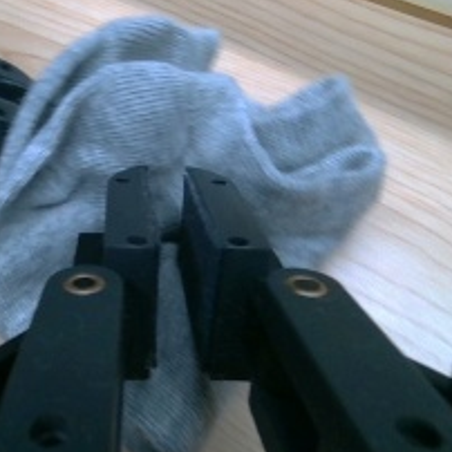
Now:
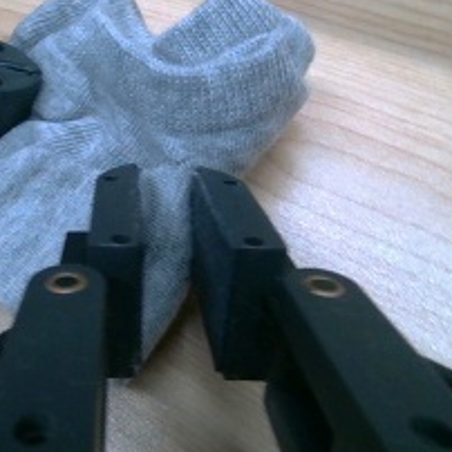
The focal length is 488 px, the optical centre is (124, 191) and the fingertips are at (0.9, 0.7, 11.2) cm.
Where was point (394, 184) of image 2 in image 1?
[391, 246]
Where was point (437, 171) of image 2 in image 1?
[431, 237]
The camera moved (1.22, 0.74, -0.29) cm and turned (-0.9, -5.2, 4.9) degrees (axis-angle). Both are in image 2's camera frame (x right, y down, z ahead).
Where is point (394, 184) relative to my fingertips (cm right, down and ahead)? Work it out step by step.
Same point in image 1: (391, 246)
Lens distortion: small
With the camera's turn undone = (391, 246) rotated by (0.9, 5.2, -4.9) degrees = (455, 215)
Disparity in x = 455 − 394 = 61 px
Pixels from centre = 455 − 124 = 331 px
Depth = (focal length × move right − pixels from centre × move ahead) / disparity = (488 × 1.22 − 331 × (-0.29)) / 61 = (595.36 − (-95.99)) / 61 = 691.35 / 61 = 11.3 cm
Right of the camera = (x − centre x) × depth / focal length = (394 − 124) × 11.3 / 488 = 6.3 cm
Down from the camera = (y − centre y) × depth / focal length = (184 − 191) × 11.3 / 488 = -0.2 cm
From the fingertips = (right, down, depth) − fingertips = (6.3, -0.2, 11.3) − (0.9, 0.7, 11.2) = (5.4, -0.9, 0.1) cm
If I closed now, would that point be between the fingertips? no
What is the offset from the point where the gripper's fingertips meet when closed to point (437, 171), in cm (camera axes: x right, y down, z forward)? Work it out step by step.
Same point in image 1: (431, 237)
Lens distortion: small
With the camera's turn undone = (431, 237) rotated by (0.9, 5.2, -4.9) degrees = (499, 202)
Disparity in x = 499 − 437 = 62 px
Pixels from centre = 499 − 124 = 375 px
Depth = (focal length × move right − pixels from centre × move ahead) / disparity = (488 × 1.22 − 375 × (-0.29)) / 62 = (595.36 − (-108.75)) / 62 = 704.11 / 62 = 11.4 cm
Right of the camera = (x − centre x) × depth / focal length = (437 − 124) × 11.4 / 488 = 7.3 cm
Down from the camera = (y − centre y) × depth / focal length = (171 − 191) × 11.4 / 488 = -0.5 cm
From the fingertips = (right, down, depth) − fingertips = (7.3, -0.5, 11.4) − (0.9, 0.7, 11.2) = (6.4, -1.2, 0.2) cm
If I closed now, would that point be between the fingertips? no
